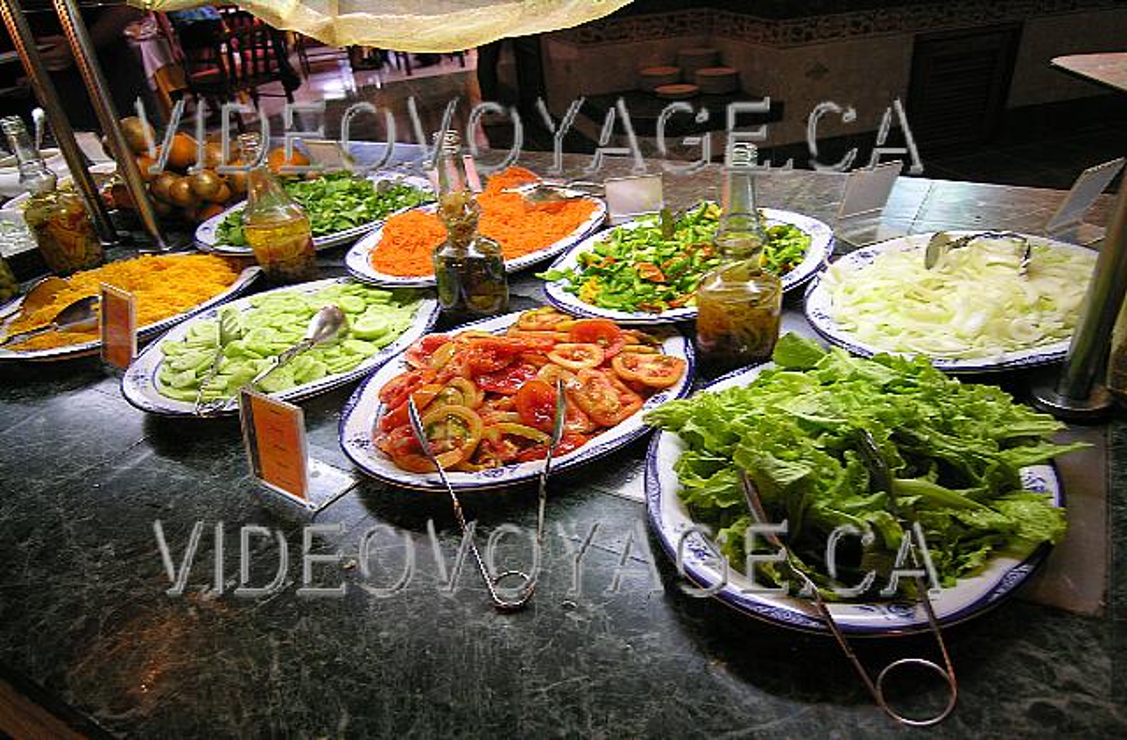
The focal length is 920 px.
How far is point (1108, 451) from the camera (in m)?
0.887
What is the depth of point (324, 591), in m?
0.868
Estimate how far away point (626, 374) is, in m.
1.033
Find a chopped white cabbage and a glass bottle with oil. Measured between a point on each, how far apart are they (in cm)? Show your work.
Chopped white cabbage: at (962, 300), depth: about 105.8 cm
Glass bottle with oil: at (738, 279), depth: about 103.5 cm
Gap across the image: about 26.4 cm
Depth gap = 105.8 - 103.5 = 2.3 cm
Straight-line distance = sqrt(gap across the image^2 + depth gap^2) = sqrt(26.4^2 + 2.3^2) = 26.5 cm
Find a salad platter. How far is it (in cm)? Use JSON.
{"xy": [842, 494], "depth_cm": 75.2}
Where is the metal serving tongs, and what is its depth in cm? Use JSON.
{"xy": [810, 587], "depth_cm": 71.0}
